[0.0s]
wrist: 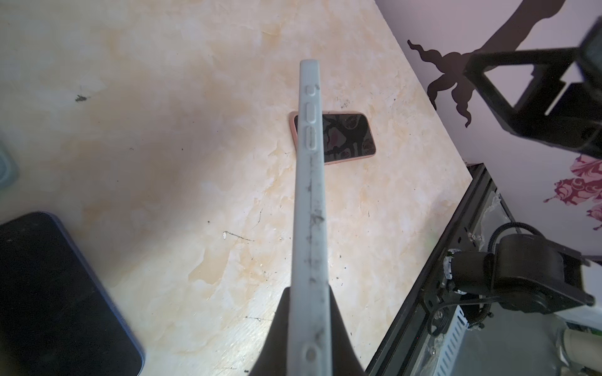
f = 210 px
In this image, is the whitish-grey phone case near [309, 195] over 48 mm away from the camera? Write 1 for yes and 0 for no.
1
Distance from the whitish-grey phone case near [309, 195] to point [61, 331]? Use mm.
I'd say 224 mm.
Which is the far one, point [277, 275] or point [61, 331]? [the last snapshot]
Point [277, 275], it's more distant.
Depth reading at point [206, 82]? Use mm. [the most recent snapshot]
Estimated at 257 mm.
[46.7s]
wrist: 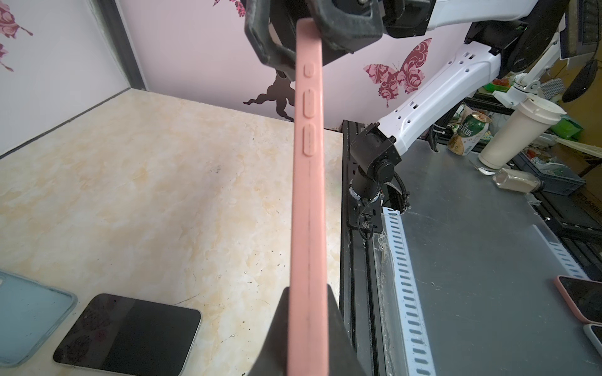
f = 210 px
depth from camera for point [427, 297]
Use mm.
Estimated at 347 mm.
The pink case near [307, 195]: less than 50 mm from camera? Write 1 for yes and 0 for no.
0
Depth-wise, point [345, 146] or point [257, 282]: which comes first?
Point [257, 282] is closest.
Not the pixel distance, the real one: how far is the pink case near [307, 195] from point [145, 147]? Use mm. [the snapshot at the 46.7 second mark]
Around 588 mm, point to point.
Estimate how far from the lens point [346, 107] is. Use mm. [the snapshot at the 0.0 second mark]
Close to 362 mm.
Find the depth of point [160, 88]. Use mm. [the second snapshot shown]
It's about 751 mm away.
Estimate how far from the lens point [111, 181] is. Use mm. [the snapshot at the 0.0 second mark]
Looks like 193 mm.
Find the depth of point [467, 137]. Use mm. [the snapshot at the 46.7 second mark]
Close to 620 mm.
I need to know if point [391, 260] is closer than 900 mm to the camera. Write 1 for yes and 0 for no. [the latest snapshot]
1
